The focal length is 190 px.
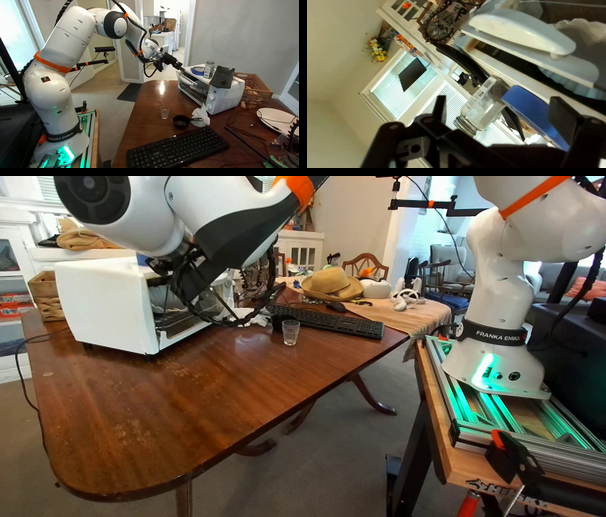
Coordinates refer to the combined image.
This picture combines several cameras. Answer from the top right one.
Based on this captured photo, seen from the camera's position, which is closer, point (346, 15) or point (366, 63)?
point (346, 15)

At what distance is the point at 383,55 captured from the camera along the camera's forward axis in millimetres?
2738

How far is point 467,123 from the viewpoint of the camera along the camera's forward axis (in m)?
0.290

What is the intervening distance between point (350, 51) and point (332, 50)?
0.236 m

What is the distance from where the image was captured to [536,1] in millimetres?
323

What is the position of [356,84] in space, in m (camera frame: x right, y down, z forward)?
(-1.437, 0.005, 2.763)

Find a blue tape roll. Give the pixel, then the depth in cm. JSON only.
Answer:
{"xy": [533, 112], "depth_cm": 21.1}

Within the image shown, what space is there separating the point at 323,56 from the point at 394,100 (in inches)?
38.29

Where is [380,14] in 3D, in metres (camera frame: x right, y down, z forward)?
(-1.000, -0.922, 2.521)

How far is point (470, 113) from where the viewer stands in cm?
28.8

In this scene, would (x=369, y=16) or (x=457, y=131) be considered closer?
(x=457, y=131)

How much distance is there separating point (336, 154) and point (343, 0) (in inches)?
65.73

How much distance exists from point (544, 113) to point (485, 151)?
0.149 meters

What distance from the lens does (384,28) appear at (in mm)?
2776

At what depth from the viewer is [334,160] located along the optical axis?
2023 mm

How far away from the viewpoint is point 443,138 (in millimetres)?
91

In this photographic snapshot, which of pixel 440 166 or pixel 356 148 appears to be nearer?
pixel 440 166

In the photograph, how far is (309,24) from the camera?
1.927 metres
